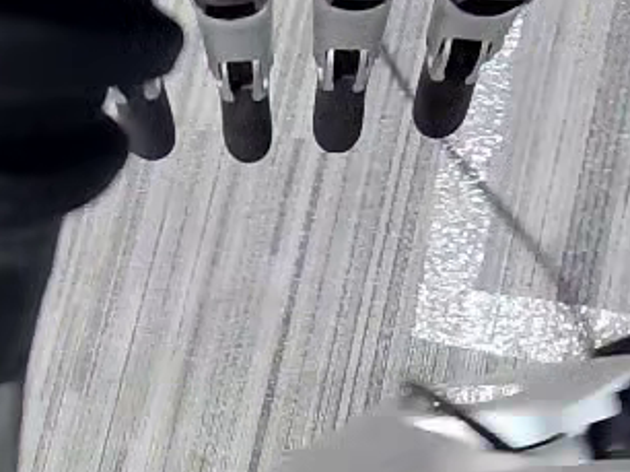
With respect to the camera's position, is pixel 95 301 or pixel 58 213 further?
pixel 95 301

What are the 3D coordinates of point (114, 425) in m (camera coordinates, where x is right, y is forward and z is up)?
(-0.238, 0.710, -0.225)

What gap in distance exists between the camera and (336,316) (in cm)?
65.5

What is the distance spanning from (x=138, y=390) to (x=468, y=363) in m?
0.37

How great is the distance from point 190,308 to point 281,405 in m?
0.15

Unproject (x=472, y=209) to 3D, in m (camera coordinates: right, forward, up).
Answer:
(0.152, 0.634, 0.026)

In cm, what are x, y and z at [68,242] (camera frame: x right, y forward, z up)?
(-32.3, 78.2, -0.8)

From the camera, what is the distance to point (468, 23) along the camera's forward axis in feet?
0.43

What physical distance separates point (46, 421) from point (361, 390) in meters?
0.41

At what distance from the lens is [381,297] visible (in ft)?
2.12

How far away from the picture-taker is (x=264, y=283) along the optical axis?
0.69 m

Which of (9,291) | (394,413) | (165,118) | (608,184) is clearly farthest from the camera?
(608,184)

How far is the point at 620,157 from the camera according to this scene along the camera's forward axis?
0.60 m

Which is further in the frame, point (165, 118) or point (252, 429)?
point (252, 429)

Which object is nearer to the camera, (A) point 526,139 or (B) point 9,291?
(B) point 9,291

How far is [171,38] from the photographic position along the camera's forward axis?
66 mm

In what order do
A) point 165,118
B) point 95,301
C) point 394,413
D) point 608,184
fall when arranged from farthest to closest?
point 95,301
point 608,184
point 394,413
point 165,118

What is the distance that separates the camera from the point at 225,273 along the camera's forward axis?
70.4 centimetres

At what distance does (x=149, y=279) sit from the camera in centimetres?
73.4

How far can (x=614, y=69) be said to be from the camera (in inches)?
24.32

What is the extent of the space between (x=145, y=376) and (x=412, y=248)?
339mm

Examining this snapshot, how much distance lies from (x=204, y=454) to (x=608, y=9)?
60.1 cm

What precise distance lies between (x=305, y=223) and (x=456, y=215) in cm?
15.6
